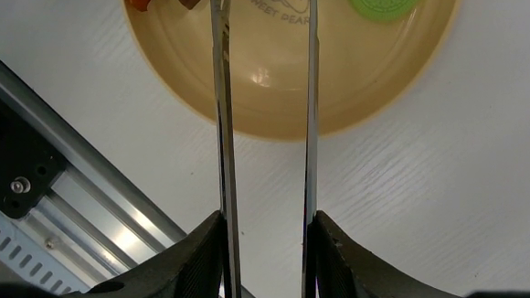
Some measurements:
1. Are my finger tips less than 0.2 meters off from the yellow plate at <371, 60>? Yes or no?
Yes
